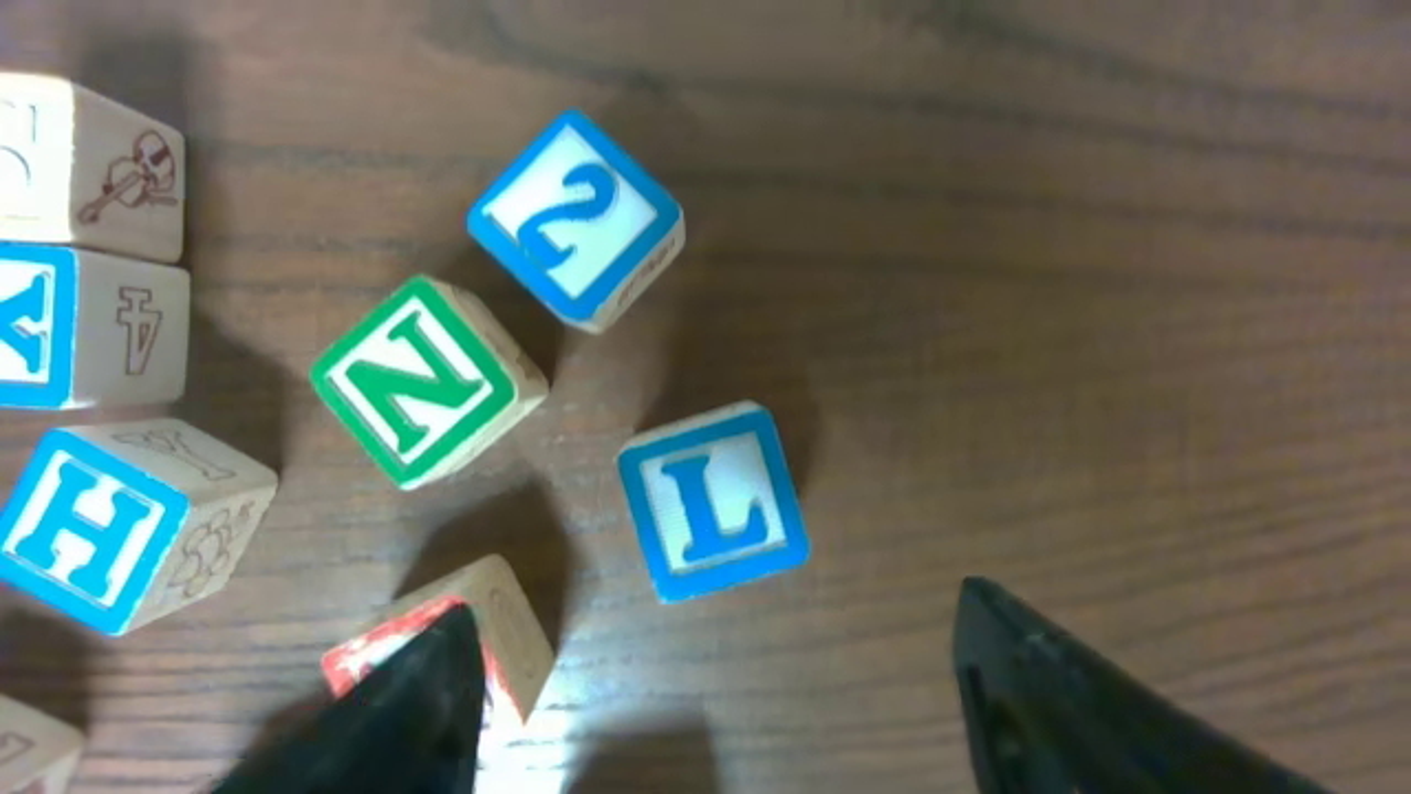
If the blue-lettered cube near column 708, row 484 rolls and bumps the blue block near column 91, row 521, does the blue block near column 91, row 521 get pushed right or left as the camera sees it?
Left

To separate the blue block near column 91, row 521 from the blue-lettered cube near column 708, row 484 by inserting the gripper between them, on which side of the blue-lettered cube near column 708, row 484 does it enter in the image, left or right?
Left

